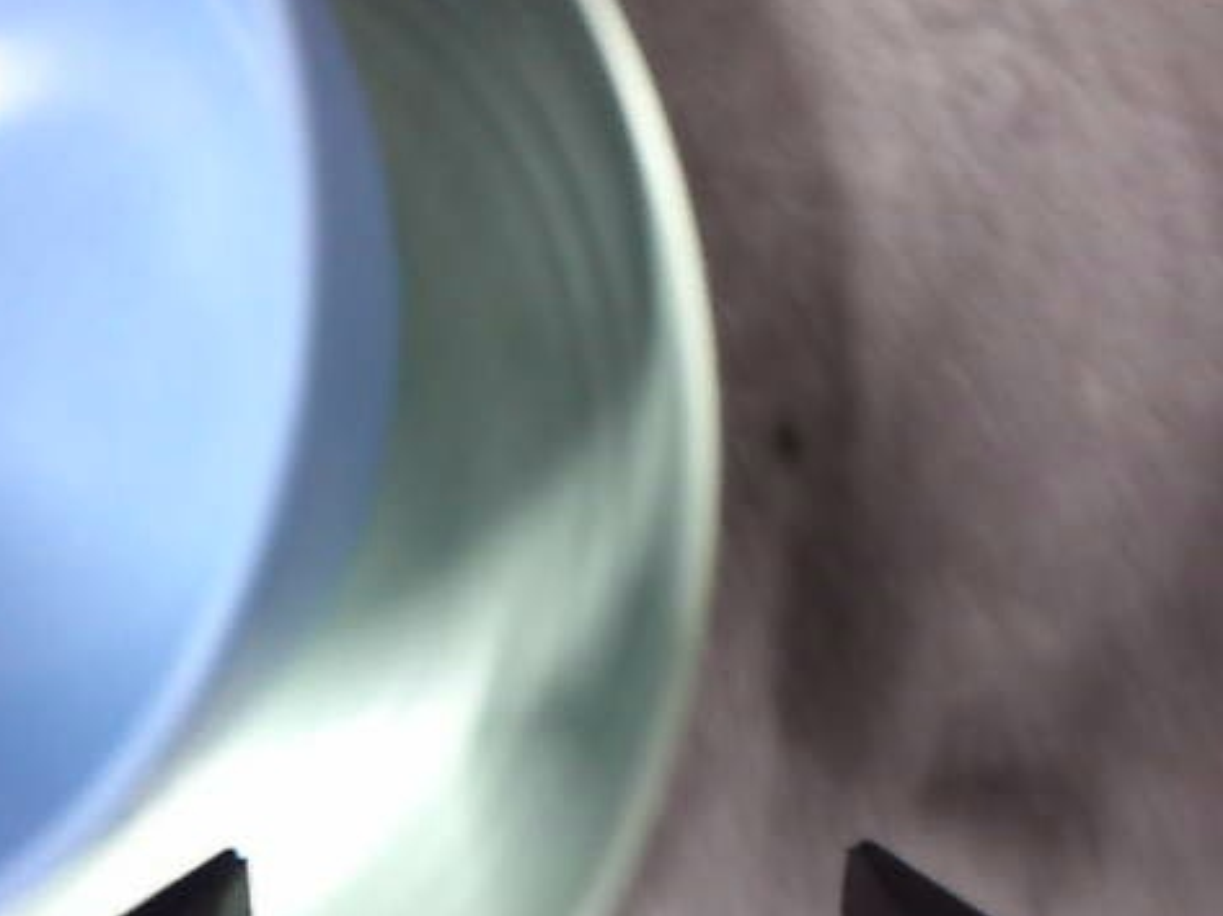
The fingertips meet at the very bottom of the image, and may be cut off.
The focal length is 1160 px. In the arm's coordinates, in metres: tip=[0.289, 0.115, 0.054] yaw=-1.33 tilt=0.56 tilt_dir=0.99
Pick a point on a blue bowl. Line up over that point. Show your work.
Blue bowl: at (47, 270)
Spot straight below the gripper: (564, 879)
Gap right in the picture ≈ -0.084 m
Gap up in the picture ≈ 0.078 m
Picture right, in the arm's axes = (cos(yaw), sin(yaw)) = (cos(-1.33), sin(-1.33)) = (0.238, -0.971)
Picture up, in the arm's axes = (-sin(yaw), cos(yaw)) = (0.971, 0.238)
Move = gap right × picture right + gap up × picture up = -0.084 × (0.238, -0.971) + 0.078 × (0.971, 0.238) = (0.056, 0.100) m
Goal = tip + move = (0.289, 0.115) + (0.056, 0.100) = (0.345, 0.215) m
Distance to move = √(0.056² + 0.100²) = 0.115 m
Lined up before moving (within 0.02 m)? 0.115 ≥ 0.02, so no
